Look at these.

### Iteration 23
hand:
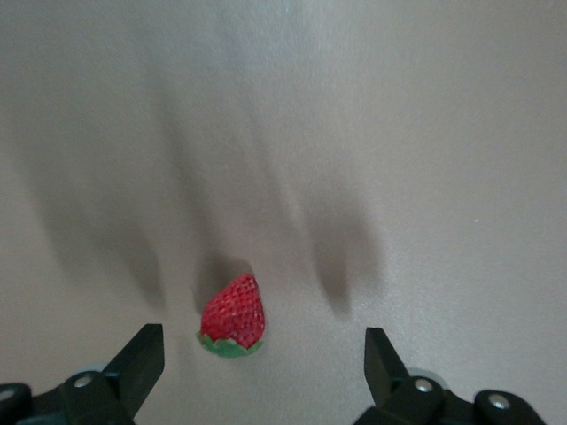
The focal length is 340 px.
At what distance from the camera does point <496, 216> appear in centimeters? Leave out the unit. 16.3

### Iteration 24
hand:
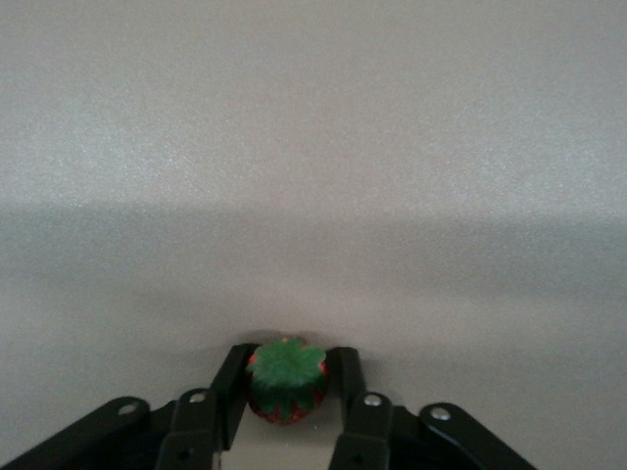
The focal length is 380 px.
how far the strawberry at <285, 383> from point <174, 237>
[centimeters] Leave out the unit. 7.1
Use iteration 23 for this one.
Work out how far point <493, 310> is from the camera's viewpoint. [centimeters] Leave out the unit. 16.9
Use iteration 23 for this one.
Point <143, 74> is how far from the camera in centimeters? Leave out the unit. 15.7
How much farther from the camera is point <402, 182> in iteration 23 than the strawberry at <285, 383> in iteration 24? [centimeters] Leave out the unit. 2.7
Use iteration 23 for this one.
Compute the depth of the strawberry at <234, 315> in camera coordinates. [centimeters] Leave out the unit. 15.0
